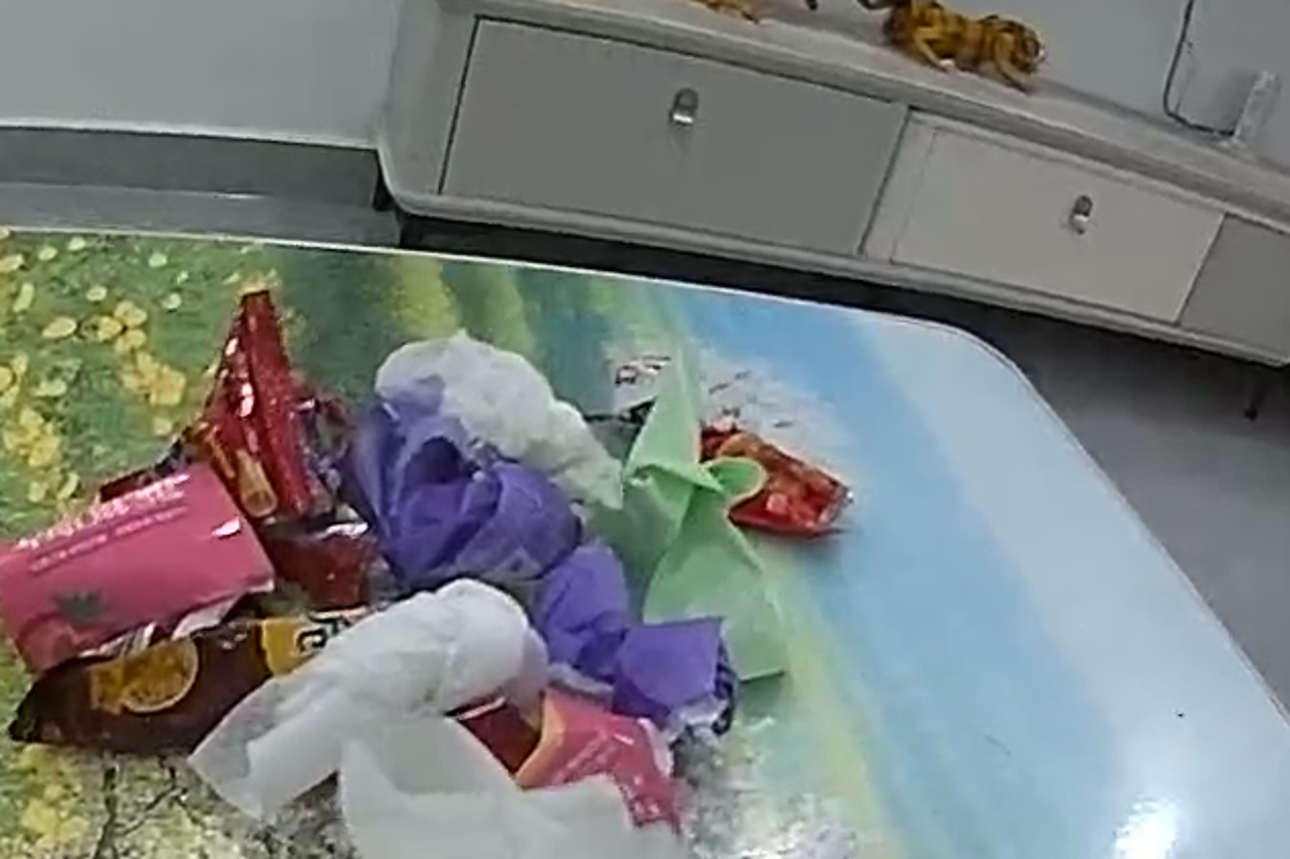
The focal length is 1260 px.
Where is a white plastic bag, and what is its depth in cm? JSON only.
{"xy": [454, 647], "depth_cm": 27.9}
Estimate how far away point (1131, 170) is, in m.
1.64
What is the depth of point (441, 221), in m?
1.54
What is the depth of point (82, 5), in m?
1.48
